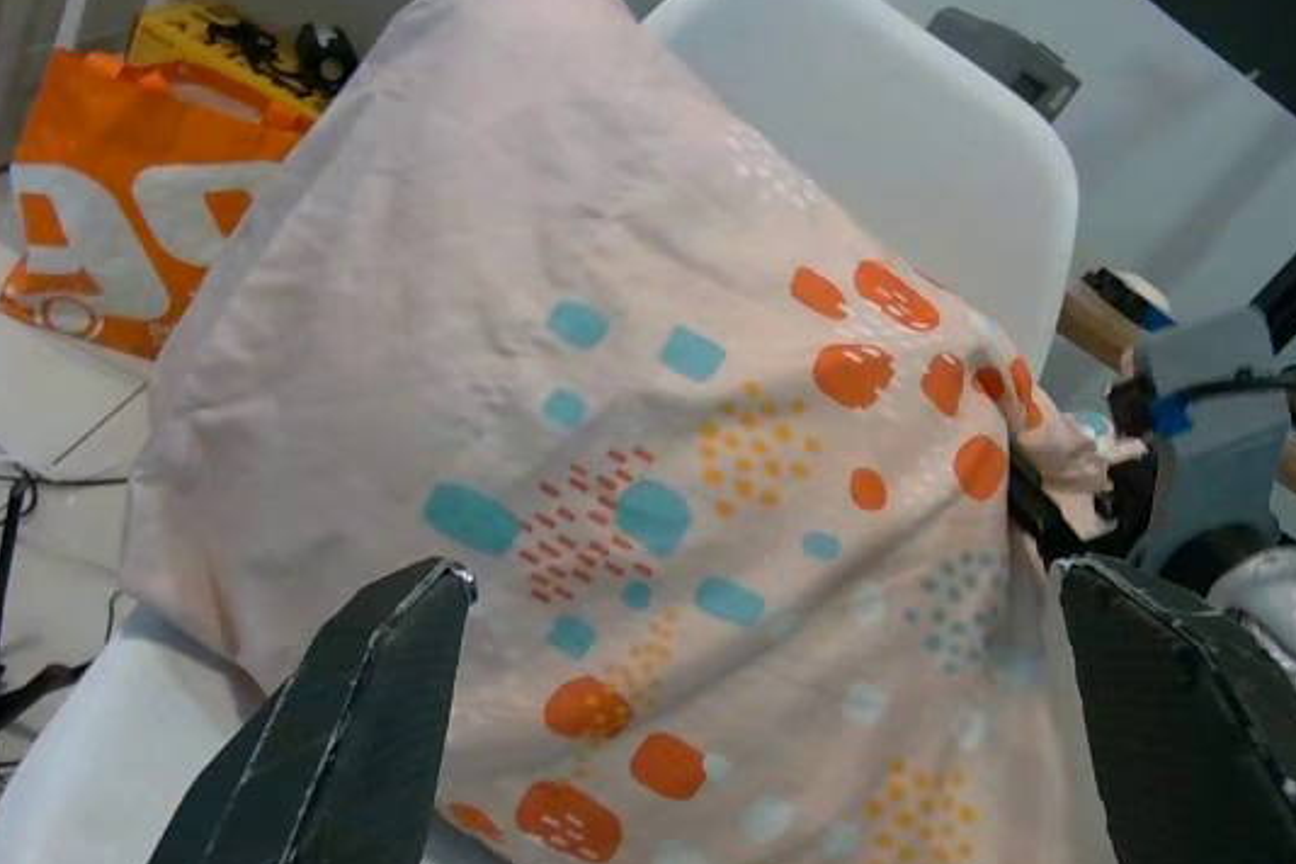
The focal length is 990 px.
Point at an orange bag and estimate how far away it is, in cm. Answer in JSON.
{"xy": [144, 161], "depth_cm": 108.0}
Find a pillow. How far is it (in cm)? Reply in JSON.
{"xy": [532, 326], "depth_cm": 39.9}
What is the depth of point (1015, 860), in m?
0.441
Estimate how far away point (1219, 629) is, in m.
0.091
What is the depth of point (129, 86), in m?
1.049
